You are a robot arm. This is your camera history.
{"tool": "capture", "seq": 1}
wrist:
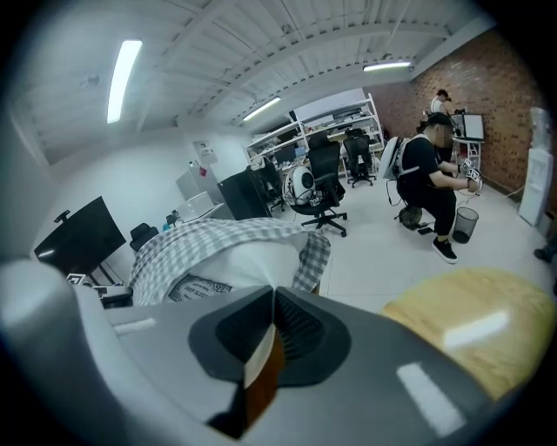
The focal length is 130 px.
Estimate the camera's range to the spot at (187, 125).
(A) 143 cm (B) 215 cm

(B) 215 cm

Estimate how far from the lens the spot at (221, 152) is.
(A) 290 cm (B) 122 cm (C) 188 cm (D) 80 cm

(A) 290 cm

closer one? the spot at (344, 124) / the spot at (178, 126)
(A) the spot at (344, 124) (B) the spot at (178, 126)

(B) the spot at (178, 126)

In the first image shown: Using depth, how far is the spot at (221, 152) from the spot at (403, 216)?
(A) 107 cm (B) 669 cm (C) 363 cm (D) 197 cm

(C) 363 cm

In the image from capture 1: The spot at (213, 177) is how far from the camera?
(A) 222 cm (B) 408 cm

(A) 222 cm

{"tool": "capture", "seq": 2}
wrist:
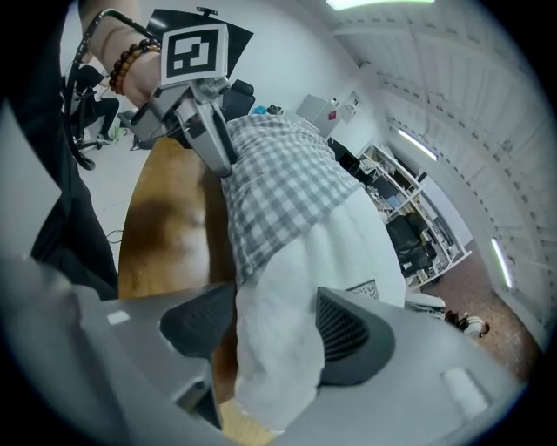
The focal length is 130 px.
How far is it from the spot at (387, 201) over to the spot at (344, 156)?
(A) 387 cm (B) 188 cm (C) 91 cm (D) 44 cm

(B) 188 cm

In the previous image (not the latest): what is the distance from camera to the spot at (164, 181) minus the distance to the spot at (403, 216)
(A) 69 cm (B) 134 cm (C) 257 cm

(A) 69 cm

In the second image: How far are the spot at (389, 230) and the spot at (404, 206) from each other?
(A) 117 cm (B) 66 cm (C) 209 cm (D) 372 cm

(C) 209 cm

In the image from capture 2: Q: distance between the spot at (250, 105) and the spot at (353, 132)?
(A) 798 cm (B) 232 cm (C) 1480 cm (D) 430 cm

(B) 232 cm

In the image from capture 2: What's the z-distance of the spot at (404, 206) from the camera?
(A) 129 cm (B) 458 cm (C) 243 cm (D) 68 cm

(C) 243 cm

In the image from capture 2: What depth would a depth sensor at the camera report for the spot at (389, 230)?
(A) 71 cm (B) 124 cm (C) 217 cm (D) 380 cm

(B) 124 cm

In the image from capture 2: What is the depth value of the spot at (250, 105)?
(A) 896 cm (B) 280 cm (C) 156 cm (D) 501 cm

(C) 156 cm

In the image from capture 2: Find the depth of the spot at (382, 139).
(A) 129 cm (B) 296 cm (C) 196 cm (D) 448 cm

(B) 296 cm

